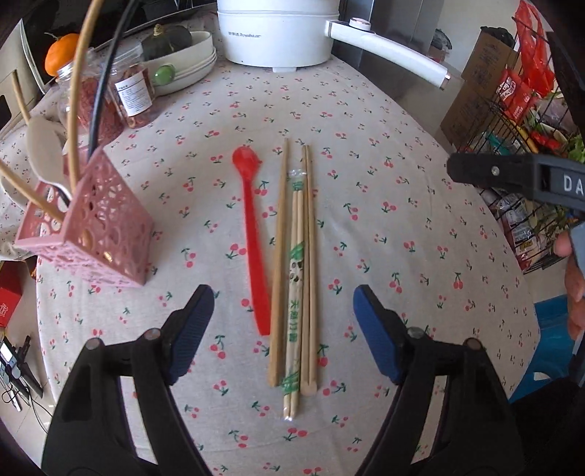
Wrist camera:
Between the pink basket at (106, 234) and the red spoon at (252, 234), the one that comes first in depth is the pink basket.
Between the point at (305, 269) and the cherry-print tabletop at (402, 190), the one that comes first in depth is the point at (305, 269).
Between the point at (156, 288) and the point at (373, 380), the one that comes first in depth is the point at (373, 380).
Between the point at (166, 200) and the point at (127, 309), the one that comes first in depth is the point at (127, 309).
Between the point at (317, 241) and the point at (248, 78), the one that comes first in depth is the point at (317, 241).
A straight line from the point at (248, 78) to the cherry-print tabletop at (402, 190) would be 29.4 cm long.
